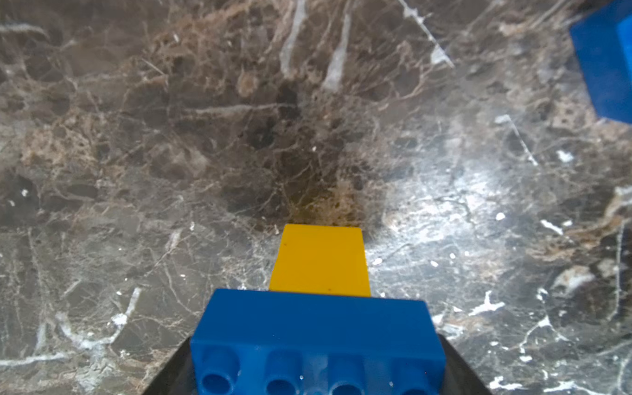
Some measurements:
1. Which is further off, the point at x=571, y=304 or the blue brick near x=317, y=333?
the point at x=571, y=304
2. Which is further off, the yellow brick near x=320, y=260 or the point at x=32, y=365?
the point at x=32, y=365
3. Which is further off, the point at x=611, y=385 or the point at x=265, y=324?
the point at x=611, y=385
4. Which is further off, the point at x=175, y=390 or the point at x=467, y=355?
the point at x=467, y=355
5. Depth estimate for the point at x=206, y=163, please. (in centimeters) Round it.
roughly 12 cm
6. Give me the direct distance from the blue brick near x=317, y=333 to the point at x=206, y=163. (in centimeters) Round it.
roughly 8 cm
